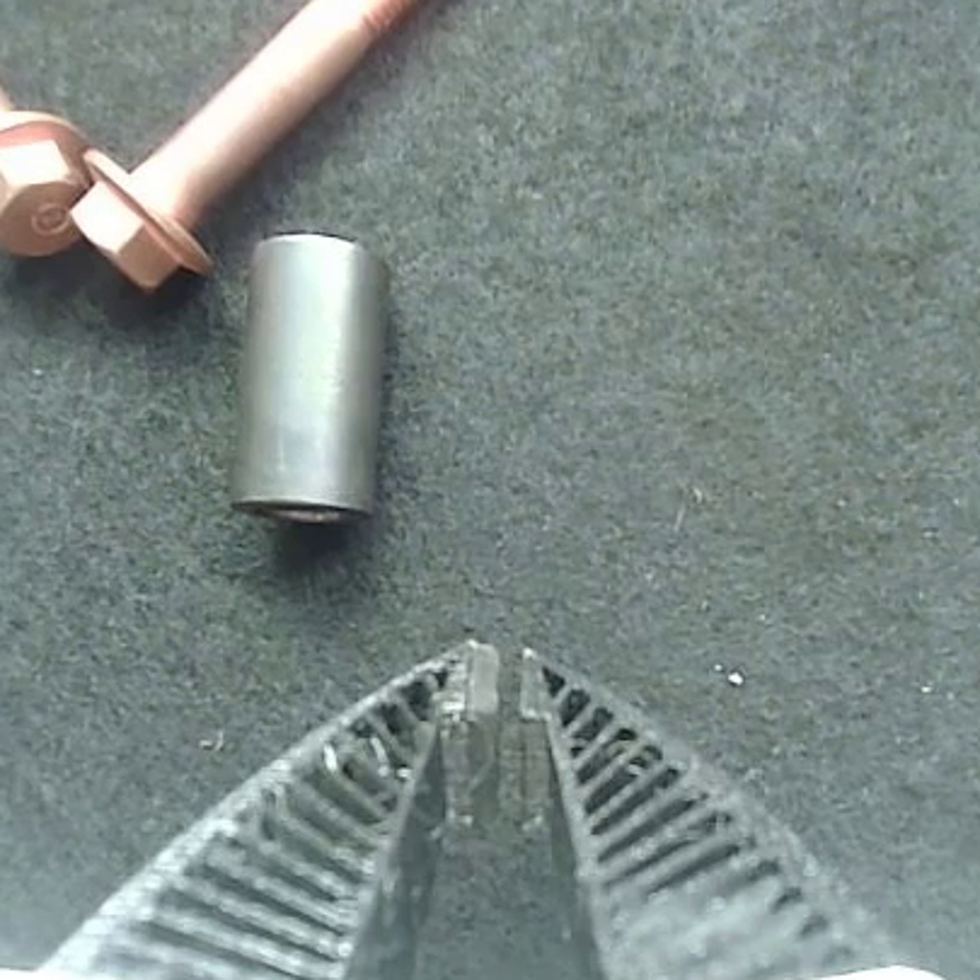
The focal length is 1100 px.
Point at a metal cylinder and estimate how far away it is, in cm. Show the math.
Pixel: (310, 376)
Edges: (302, 518), (321, 236)
Size in pixels = √((321 − 302)² + (518 − 236)²) = 283 px
Real size ≈ 3.7 cm
Distance = focal length × real size / size in pixels = 1100 × 3.7 / 283 = 14.4 cm
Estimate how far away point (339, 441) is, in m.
0.14
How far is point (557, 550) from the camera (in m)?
0.15
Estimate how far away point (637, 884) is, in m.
0.09
